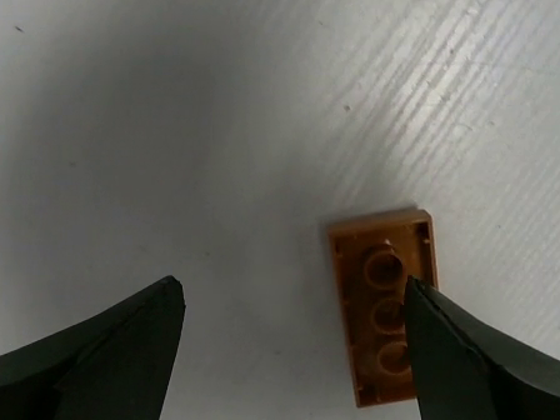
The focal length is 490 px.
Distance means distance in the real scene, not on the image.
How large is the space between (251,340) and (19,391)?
109 millimetres

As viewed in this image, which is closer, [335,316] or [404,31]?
[404,31]

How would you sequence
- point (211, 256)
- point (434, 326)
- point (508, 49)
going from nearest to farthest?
point (434, 326), point (508, 49), point (211, 256)

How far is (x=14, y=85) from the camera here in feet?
0.50

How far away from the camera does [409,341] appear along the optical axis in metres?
0.14

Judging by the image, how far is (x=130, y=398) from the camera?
0.355ft

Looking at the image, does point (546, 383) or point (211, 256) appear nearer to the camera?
point (546, 383)

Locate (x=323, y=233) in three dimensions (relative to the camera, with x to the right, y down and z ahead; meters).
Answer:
(0.014, 0.008, 0.161)

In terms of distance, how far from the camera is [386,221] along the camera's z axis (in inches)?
5.99

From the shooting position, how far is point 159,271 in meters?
0.17

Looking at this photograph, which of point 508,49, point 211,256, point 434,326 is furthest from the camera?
point 211,256

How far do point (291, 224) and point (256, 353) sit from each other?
0.05 metres

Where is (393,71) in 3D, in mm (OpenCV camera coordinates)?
(34, -41, 147)

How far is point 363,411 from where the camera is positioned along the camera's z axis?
0.18 meters

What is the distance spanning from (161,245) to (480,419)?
11.5cm

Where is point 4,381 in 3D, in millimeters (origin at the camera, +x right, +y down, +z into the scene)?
(-39, 25, 71)

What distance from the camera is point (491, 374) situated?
0.07 meters

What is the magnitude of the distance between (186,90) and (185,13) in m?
0.02

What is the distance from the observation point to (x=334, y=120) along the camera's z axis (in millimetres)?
151

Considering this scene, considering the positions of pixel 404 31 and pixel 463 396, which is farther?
pixel 404 31

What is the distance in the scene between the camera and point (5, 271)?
6.65 inches

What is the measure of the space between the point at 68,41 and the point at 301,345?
0.399ft
